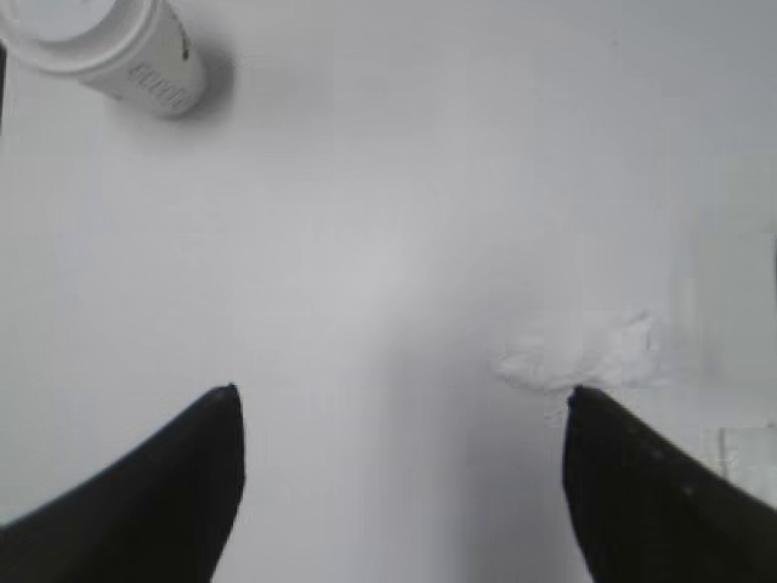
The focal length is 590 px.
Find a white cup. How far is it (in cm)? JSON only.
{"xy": [120, 49], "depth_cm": 29.3}
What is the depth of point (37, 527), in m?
0.071
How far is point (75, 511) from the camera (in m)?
0.075
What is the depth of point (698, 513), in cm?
7.5
